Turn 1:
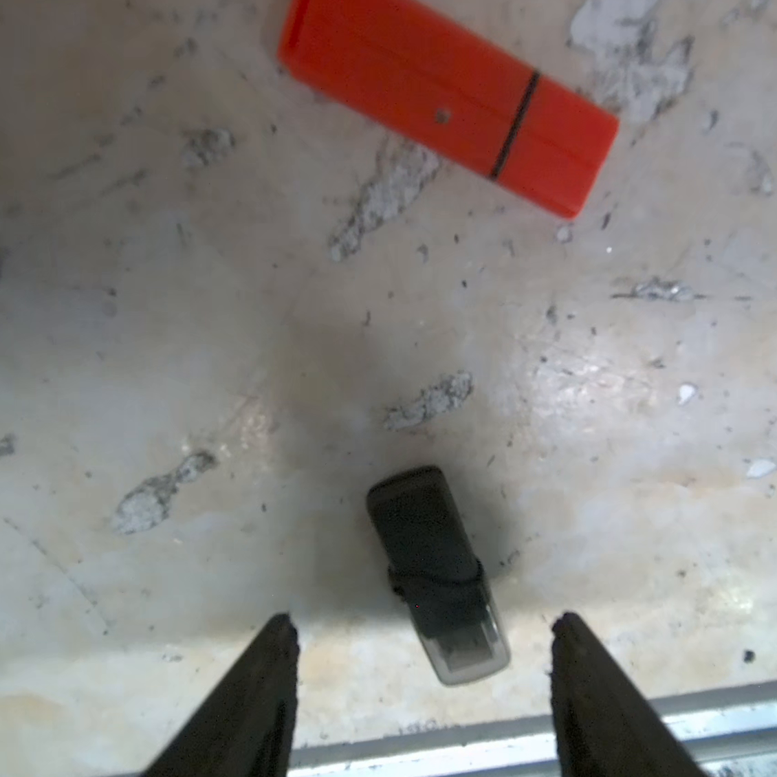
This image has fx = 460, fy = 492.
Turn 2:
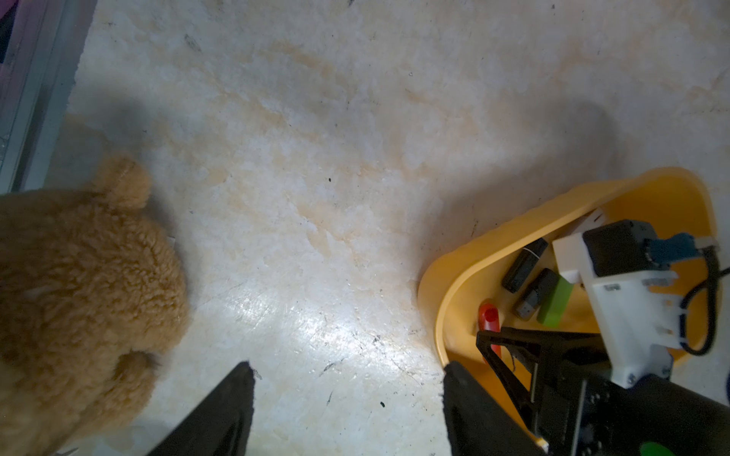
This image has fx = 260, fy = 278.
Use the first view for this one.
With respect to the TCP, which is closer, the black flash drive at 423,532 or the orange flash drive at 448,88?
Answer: black flash drive
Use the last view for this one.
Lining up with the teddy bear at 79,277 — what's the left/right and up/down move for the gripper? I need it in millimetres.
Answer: left 147; up 5
